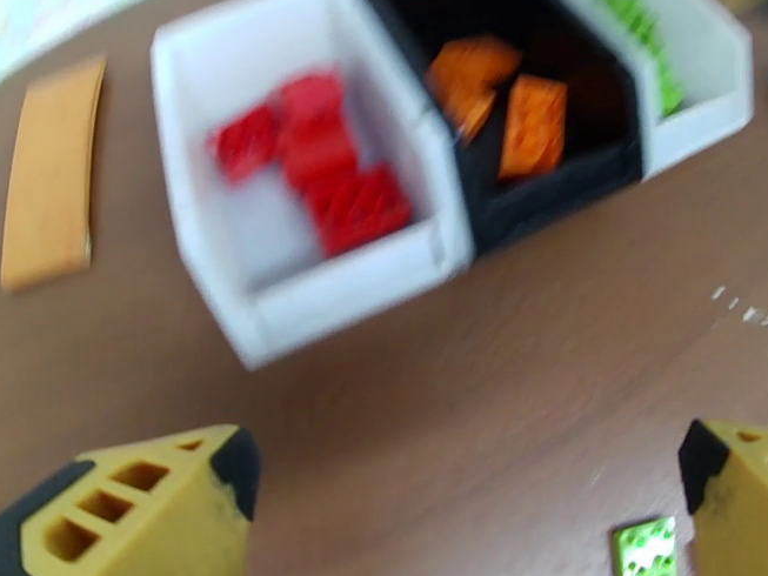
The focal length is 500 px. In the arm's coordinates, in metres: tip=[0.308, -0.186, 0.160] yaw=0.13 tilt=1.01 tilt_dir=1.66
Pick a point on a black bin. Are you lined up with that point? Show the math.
Black bin: at (439, 0)
Where the gripper would land if lowered straight down: (438, 475)
Error right in the picture ≈ -0.009 m
Error up in the picture ≈ 0.281 m
Picture right, in the arm's axes = (cos(yaw), sin(yaw)) = (cos(0.13), sin(0.13)) = (0.992, 0.130)
Picture up, in the arm's axes = (-sin(yaw), cos(yaw)) = (-0.130, 0.992)
Move = error right × picture right + error up × picture up = -0.009 × (0.992, 0.130) + 0.281 × (-0.130, 0.992) = (-0.045, 0.278) m
Goal = tip + move = (0.308, -0.186) + (-0.045, 0.278) = (0.263, 0.092) m
Length of the move = √((-0.045)² + 0.278²) = 0.282 m
Lined up (within 0.02 m)? 0.282 ≥ 0.02, so no
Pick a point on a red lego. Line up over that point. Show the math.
Red lego: at (356, 208)
Where the gripper would land if lowered straight down: (438, 475)
Error right in the picture ≈ -0.046 m
Error up in the picture ≈ 0.132 m
Picture right, in the arm's axes = (cos(yaw), sin(yaw)) = (cos(0.13), sin(0.13)) = (0.992, 0.130)
Picture up, in the arm's axes = (-sin(yaw), cos(yaw)) = (-0.130, 0.992)
Move = error right × picture right + error up × picture up = -0.046 × (0.992, 0.130) + 0.132 × (-0.130, 0.992) = (-0.063, 0.125) m
Goal = tip + move = (0.308, -0.186) + (-0.063, 0.125) = (0.245, -0.061) m
Length of the move = √((-0.063)² + 0.125²) = 0.140 m
Lined up to begin with (within 0.02 m)? 0.140 ≥ 0.02, so no
